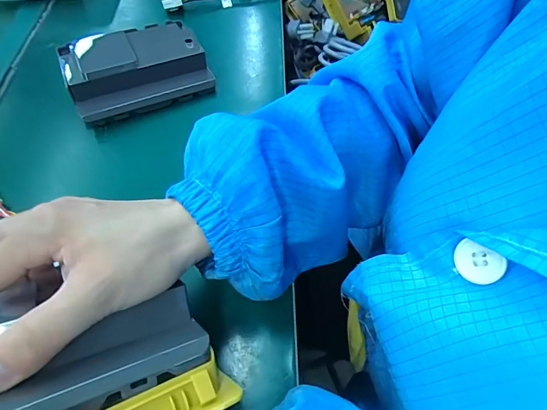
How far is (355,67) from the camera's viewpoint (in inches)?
9.61

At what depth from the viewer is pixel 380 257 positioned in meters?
0.193

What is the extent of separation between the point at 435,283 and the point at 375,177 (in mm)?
94

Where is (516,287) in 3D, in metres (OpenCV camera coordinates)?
(0.093, 0.032, 0.144)

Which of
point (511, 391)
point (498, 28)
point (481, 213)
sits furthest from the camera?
point (498, 28)

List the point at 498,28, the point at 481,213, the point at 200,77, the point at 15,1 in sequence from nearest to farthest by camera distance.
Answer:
the point at 481,213 → the point at 498,28 → the point at 200,77 → the point at 15,1

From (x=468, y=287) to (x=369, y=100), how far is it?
5.64 inches

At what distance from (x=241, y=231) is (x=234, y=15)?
1.287 ft

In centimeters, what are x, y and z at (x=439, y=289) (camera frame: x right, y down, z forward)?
(7.3, 3.7, 16.6)

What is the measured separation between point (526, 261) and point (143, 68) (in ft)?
1.159

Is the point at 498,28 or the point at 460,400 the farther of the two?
the point at 498,28

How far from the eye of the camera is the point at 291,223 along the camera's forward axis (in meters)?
0.225

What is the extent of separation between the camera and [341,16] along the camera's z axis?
1.851ft

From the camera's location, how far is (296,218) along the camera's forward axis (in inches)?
8.80

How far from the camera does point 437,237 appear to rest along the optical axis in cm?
17.0

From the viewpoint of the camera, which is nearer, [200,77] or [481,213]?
[481,213]

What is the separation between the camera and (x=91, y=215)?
0.178 metres

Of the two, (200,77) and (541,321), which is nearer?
(541,321)

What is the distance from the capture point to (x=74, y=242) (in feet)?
0.549

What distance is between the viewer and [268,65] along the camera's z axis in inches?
16.21

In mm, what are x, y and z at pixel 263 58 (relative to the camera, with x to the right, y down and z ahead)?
(-11, -163, 419)

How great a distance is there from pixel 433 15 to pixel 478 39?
0.032 meters

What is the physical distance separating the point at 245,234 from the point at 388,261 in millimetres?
74
